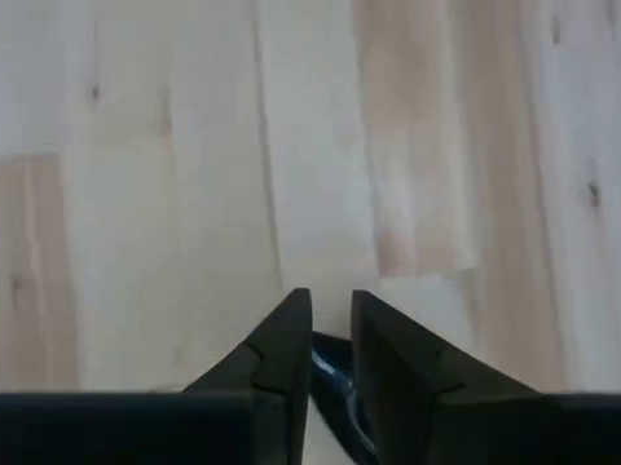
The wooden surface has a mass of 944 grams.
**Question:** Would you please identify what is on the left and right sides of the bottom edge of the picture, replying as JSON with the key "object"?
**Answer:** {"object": "gripper fingers"}

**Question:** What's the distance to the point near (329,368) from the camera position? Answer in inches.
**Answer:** 6.8 inches.

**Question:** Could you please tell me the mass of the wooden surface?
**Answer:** 944 grams

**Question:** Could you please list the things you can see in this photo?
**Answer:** I can see a light wooden surface, two dark gripper fingers, and a shiny dark object between them.

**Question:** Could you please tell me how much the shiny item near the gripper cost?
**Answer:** I'm sorry, but I can't tell its price from the photo.

